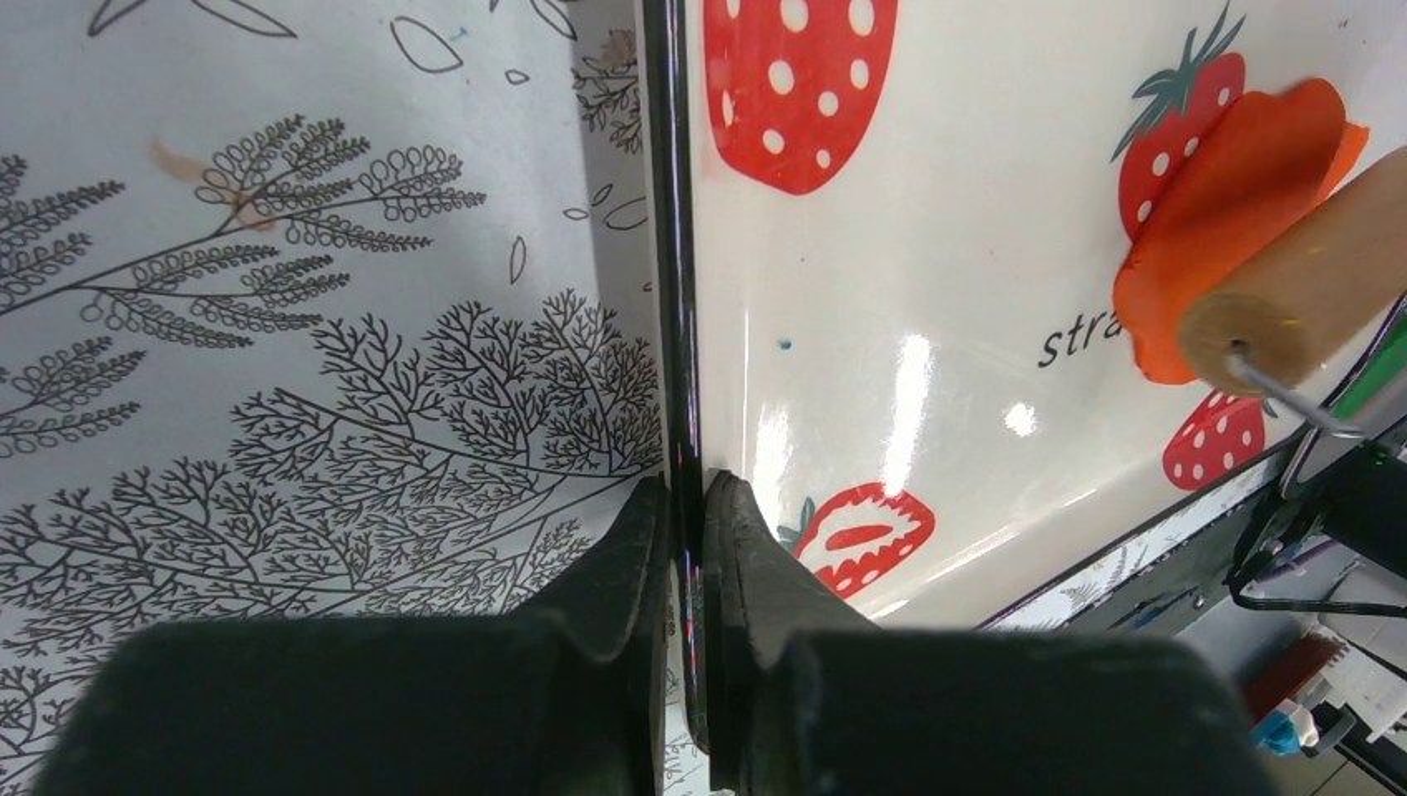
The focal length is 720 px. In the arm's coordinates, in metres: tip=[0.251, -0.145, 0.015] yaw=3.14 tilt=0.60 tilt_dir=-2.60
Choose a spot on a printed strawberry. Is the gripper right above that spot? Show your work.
Printed strawberry: at (793, 50)
Going straight down, the gripper lands at: (684, 481)
Gap right in the picture ~ 0.020 m
Gap up in the picture ~ 0.083 m
Picture right, in the arm's axes = (cos(yaw), sin(yaw)) = (cos(3.14), sin(3.14)) = (-1.000, 0.002)
Picture up, in the arm's axes = (-sin(yaw), cos(yaw)) = (-0.002, -1.000)
Move = gap right * picture right + gap up * picture up = 0.020 * (-1.000, 0.002) + 0.083 * (-0.002, -1.000) = (-0.020, -0.083) m
New position = tip + move = (0.251, -0.145) + (-0.020, -0.083) = (0.231, -0.228) m
Length of the move = sqrt((-0.020)**2 + (-0.083)**2) = 0.085 m
Lined up (within 0.02 m)? 0.085 >= 0.02, so no
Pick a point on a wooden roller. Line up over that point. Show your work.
Wooden roller: at (1291, 305)
Going straight down, the gripper lands at: (684, 481)
Gap right in the picture ~ 0.134 m
Gap up in the picture ~ 0.028 m
Picture right, in the arm's axes = (cos(yaw), sin(yaw)) = (cos(3.14), sin(3.14)) = (-1.000, 0.002)
Picture up, in the arm's axes = (-sin(yaw), cos(yaw)) = (-0.002, -1.000)
Move = gap right * picture right + gap up * picture up = 0.134 * (-1.000, 0.002) + 0.028 * (-0.002, -1.000) = (-0.134, -0.028) m
New position = tip + move = (0.251, -0.145) + (-0.134, -0.028) = (0.117, -0.173) m
Length of the move = sqrt((-0.134)**2 + (-0.028)**2) = 0.137 m
Already lined up (within 0.02 m)? 0.137 >= 0.02, so no
